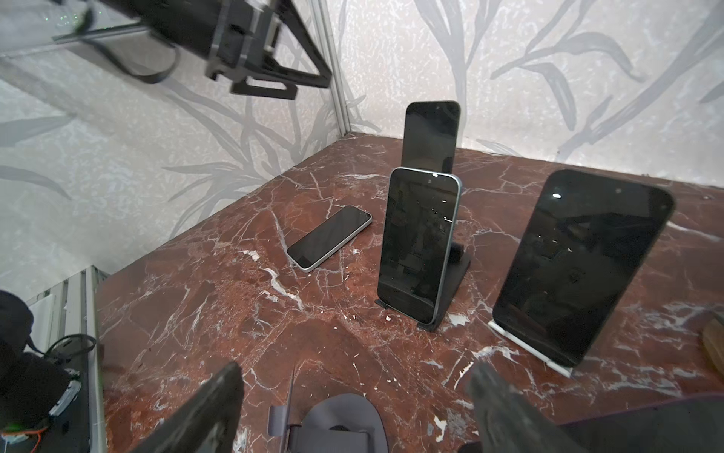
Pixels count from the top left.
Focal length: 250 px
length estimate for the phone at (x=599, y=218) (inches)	5.6
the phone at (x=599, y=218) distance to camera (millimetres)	188
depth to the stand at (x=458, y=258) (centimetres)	33.6
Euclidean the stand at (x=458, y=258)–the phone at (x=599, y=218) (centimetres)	16.1
